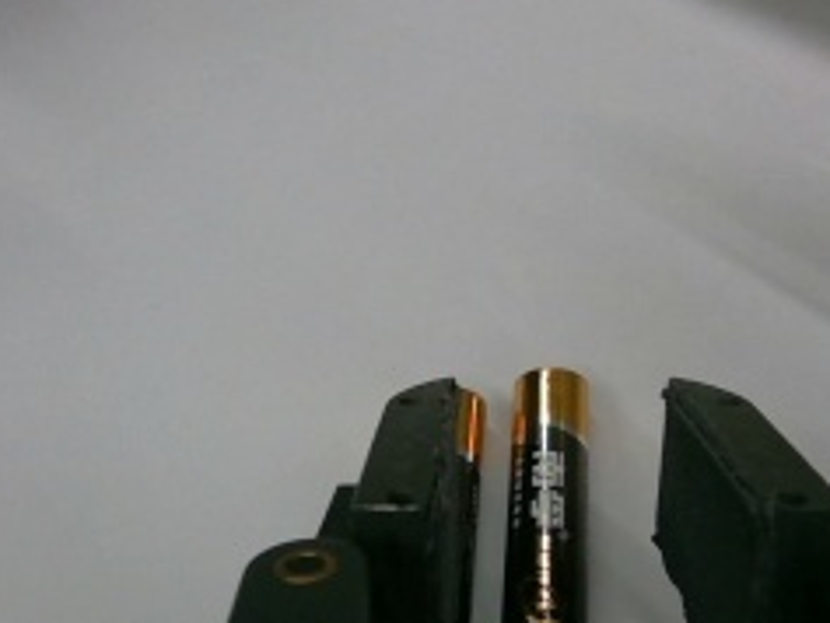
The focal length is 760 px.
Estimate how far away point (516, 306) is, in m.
0.164
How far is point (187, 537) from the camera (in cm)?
14.7
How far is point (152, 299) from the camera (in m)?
0.175
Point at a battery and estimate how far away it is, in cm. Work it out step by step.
Position in the image: (548, 509)
Opposite edges: (509, 509), (583, 509)
Apparent size = 583 - 509 = 74 px
Physical size ~ 1.3 cm
Depth = focal length * physical size / apparent size = 760 * 1.3 / 74 = 13.4 cm
